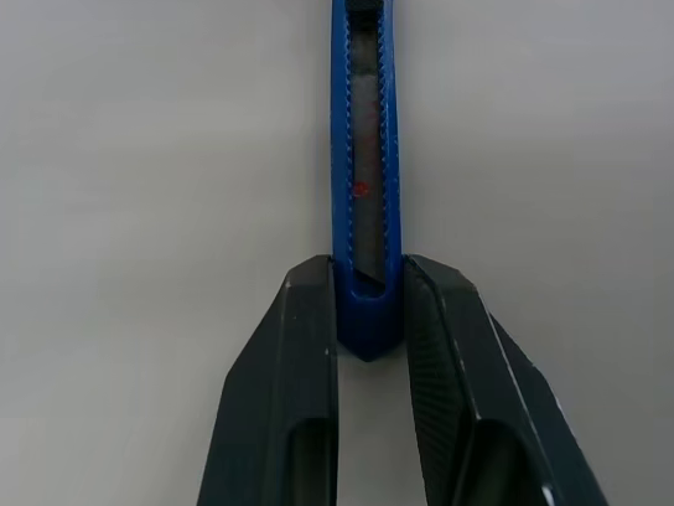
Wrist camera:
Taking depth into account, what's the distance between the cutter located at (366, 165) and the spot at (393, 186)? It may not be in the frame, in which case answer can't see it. The cutter located at (366, 165) and the spot at (393, 186) sit about 0.8 centimetres from each other.
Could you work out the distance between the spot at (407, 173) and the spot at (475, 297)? A string stretched from the spot at (407, 173) to the spot at (475, 297) would measure 4.0 centimetres.
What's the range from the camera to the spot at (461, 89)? The estimated depth of the spot at (461, 89) from the camera is 10.9 centimetres.
